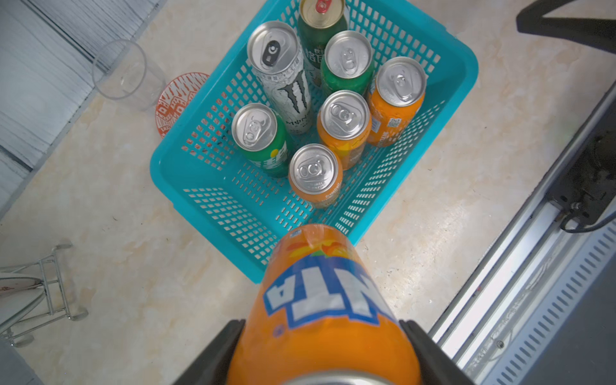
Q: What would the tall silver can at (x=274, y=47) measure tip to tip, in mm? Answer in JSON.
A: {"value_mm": 141}
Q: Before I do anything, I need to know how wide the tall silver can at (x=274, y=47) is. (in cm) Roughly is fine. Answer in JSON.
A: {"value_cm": 5}
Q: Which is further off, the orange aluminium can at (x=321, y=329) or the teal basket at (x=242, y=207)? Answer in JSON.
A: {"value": "teal basket"}
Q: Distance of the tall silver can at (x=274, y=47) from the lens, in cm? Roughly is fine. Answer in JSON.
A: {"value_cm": 22}
